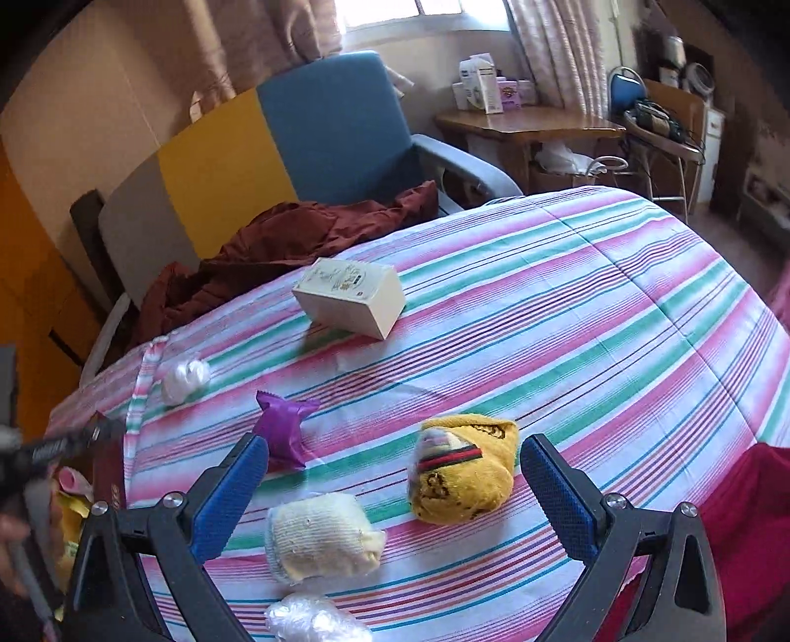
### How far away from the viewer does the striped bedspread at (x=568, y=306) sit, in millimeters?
256

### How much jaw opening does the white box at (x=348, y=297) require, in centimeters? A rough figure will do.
7

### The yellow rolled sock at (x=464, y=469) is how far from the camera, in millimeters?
149

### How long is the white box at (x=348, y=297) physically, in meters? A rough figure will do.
0.11

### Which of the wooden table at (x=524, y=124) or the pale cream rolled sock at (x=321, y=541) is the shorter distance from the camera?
pale cream rolled sock

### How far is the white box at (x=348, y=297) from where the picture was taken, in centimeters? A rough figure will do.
26

